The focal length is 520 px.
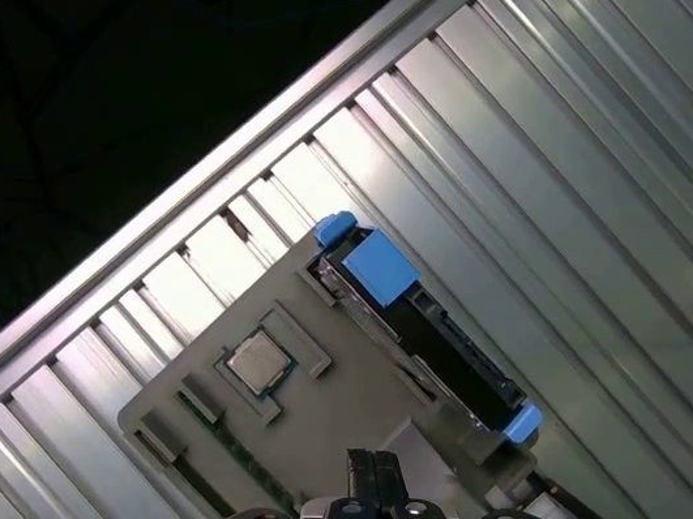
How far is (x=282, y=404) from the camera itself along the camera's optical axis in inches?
13.74

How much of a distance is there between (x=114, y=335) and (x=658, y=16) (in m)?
0.463

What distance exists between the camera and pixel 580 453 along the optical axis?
1.202 feet

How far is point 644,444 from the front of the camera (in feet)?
1.213

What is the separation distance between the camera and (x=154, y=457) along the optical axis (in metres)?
0.322

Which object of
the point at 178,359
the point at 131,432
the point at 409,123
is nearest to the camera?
the point at 131,432

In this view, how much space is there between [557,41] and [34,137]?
3.743 ft

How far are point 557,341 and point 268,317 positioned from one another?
0.683 feet

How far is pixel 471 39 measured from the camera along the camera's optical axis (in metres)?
0.383

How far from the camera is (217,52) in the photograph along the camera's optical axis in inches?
46.15

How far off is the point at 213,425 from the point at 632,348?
30.1 centimetres

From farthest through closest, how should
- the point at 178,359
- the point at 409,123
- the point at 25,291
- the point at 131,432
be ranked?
the point at 25,291 → the point at 409,123 → the point at 178,359 → the point at 131,432

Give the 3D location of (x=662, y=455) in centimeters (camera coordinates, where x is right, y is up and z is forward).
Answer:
(22.9, -14.3, 37.0)

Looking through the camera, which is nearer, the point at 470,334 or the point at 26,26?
the point at 470,334

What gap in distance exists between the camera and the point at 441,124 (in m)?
0.379

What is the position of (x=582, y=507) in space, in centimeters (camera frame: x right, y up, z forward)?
(14.6, -15.3, 31.3)

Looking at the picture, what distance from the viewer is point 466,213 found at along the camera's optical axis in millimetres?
374

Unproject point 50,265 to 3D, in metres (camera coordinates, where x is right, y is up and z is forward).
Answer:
(-0.657, -0.013, 1.126)

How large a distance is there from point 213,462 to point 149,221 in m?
0.172

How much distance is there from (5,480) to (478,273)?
35.9 cm

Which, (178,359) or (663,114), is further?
(663,114)

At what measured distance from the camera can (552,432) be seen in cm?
36.6

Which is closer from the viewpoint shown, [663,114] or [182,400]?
[182,400]
